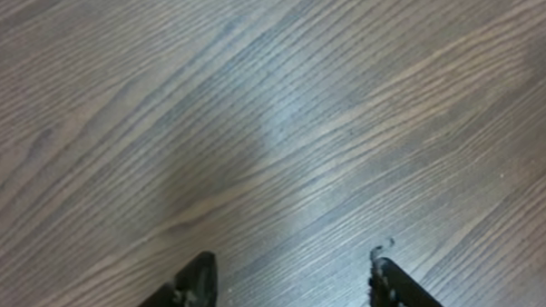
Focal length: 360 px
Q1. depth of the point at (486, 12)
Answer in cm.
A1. approx. 33.3 cm

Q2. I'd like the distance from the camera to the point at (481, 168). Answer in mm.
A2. approx. 345 mm

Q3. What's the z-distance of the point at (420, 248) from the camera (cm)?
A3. approx. 34.7 cm

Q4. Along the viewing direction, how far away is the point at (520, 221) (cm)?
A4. approx. 35.3 cm

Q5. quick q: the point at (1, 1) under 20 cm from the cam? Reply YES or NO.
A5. NO

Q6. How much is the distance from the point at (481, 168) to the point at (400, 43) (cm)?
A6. approx. 14.8 cm

